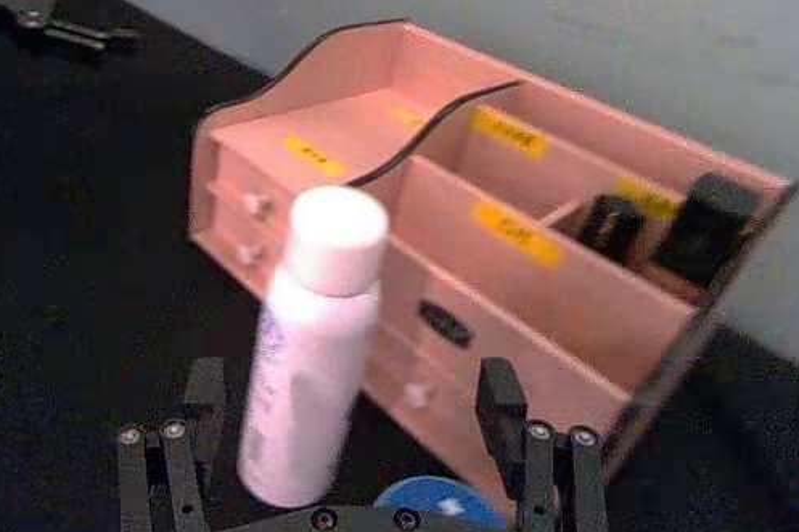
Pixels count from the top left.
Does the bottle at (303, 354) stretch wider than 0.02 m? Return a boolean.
True
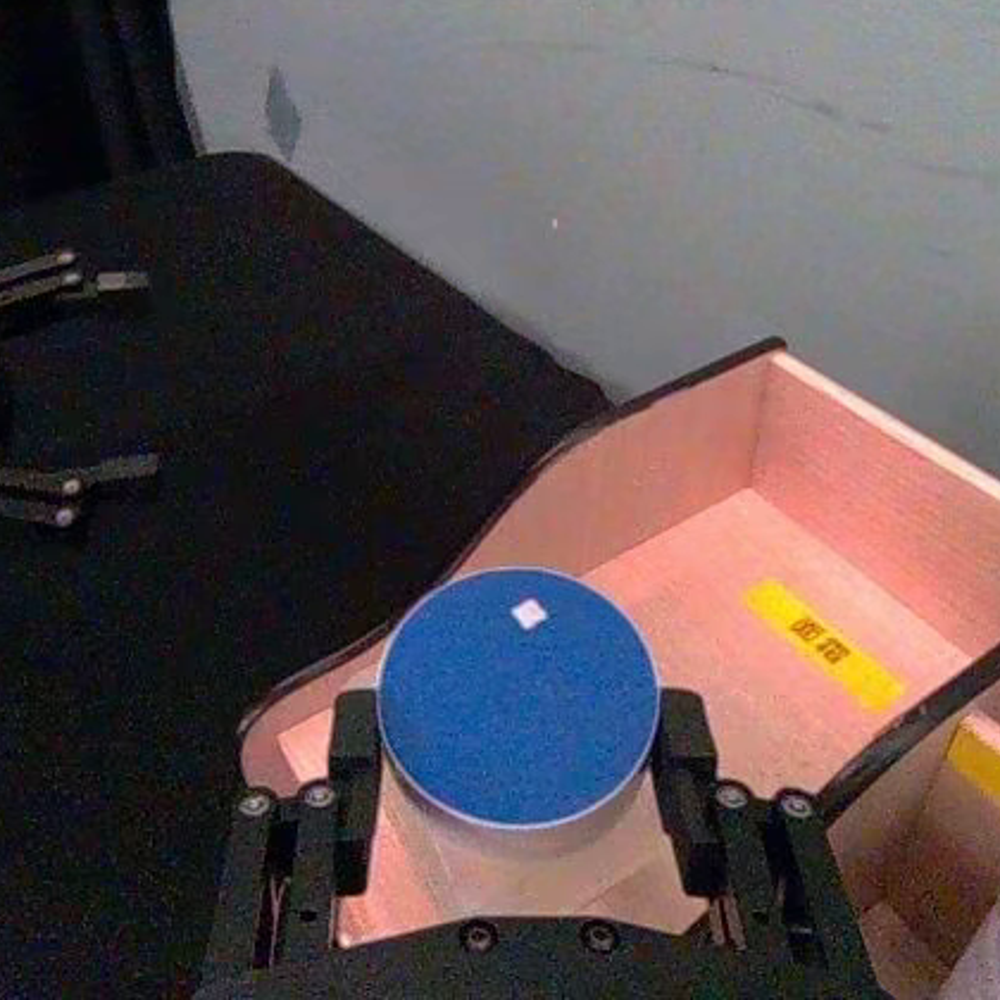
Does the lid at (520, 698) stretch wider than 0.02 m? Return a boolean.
True
